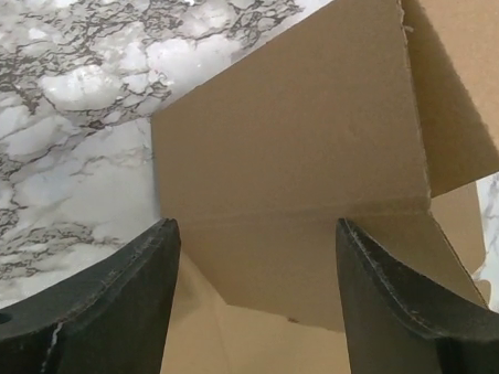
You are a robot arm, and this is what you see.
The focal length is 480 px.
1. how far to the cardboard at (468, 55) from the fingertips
About 3.1 inches from the cardboard at (468, 55).
